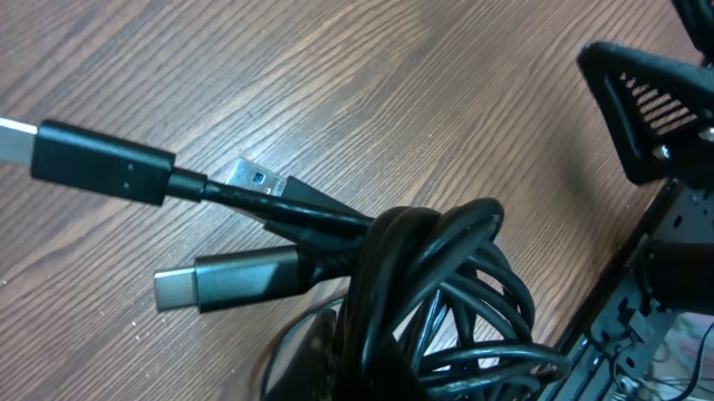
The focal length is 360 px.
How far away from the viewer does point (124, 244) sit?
270mm

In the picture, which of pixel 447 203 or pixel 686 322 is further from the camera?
pixel 686 322

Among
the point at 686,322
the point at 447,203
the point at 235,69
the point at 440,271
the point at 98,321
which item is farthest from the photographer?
the point at 686,322

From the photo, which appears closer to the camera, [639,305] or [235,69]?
[235,69]

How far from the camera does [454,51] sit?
0.358 meters

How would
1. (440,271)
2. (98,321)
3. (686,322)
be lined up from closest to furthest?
(440,271), (98,321), (686,322)

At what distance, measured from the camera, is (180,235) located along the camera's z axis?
28.0 centimetres

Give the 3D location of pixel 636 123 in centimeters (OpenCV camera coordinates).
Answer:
(14.3, -4.0, 18.4)

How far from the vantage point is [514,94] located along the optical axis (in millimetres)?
369

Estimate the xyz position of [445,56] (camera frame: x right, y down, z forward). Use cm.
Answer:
(8.6, -14.3, 35.5)

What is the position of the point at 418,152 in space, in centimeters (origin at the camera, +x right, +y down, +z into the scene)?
(5.6, -4.5, 33.6)

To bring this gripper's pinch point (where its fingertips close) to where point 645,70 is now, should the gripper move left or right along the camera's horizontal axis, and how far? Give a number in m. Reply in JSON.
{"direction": "right", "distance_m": 0.132}

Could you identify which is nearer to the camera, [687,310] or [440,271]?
[440,271]

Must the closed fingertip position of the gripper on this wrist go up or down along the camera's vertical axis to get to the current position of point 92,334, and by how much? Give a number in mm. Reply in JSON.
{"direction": "down", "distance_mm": 63}

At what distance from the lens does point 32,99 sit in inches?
10.52

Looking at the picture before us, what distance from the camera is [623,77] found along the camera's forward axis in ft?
0.581

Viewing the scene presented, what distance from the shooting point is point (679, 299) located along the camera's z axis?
310mm

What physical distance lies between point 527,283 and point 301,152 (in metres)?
0.245

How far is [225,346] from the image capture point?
0.278 meters

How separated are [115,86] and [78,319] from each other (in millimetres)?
177

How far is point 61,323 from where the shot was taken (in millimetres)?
255

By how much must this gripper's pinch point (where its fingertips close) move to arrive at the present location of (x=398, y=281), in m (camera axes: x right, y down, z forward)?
(0.010, -0.016, -0.014)

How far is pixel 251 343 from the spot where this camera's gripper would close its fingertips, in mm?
219

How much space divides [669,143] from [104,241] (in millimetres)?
359

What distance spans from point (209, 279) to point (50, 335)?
24.7 centimetres

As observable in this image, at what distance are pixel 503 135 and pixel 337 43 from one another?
0.184 m

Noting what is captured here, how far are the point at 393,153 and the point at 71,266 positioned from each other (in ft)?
0.871
